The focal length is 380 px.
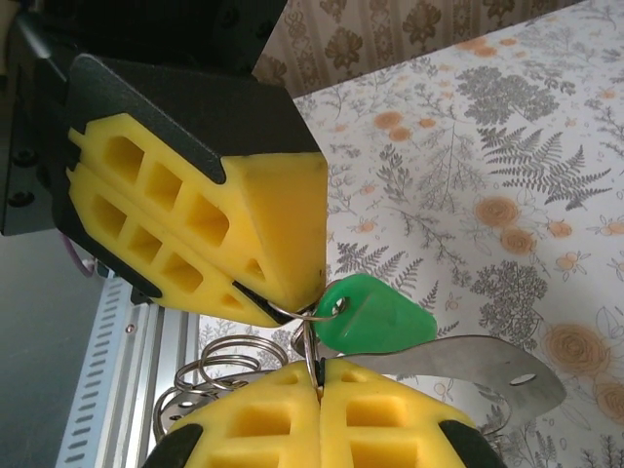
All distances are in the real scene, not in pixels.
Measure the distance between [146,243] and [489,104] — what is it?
1.661ft

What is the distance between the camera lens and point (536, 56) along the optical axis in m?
0.534

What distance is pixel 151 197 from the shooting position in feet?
0.284

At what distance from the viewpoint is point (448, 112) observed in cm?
50.2

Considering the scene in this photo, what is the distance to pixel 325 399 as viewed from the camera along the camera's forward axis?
0.071 meters

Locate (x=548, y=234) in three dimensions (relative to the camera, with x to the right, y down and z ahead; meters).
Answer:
(0.215, 0.001, 0.348)

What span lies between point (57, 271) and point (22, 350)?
0.114 m

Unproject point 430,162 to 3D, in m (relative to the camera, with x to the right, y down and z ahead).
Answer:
(0.137, -0.085, 0.451)

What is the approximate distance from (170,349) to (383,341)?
1.070 feet

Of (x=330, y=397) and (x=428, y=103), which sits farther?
(x=428, y=103)

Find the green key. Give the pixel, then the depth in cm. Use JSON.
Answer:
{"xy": [376, 314], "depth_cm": 10.5}

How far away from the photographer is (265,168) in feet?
0.268

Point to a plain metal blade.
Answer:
(478, 367)

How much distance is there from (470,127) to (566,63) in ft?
0.573

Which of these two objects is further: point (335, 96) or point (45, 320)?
point (335, 96)

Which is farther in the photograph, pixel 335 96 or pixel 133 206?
pixel 335 96

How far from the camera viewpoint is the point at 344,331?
0.101 meters

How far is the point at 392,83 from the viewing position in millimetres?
587

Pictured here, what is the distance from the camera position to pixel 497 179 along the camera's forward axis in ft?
1.332

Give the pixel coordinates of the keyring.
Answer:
(307,317)
